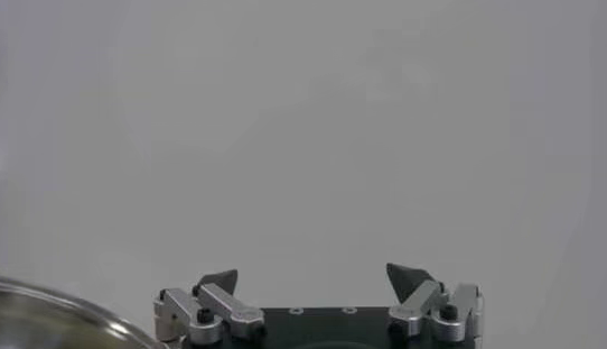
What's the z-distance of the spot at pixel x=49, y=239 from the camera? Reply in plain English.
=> 681 millimetres or so.
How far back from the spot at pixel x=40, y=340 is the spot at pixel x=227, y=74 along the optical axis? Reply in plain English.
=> My estimate is 324 millimetres.
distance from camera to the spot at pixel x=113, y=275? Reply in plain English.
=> Looks like 624 millimetres.
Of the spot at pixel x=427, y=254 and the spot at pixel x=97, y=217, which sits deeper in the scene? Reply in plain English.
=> The spot at pixel x=97, y=217 is farther.
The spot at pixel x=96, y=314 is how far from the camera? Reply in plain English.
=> Maybe 373 millimetres.
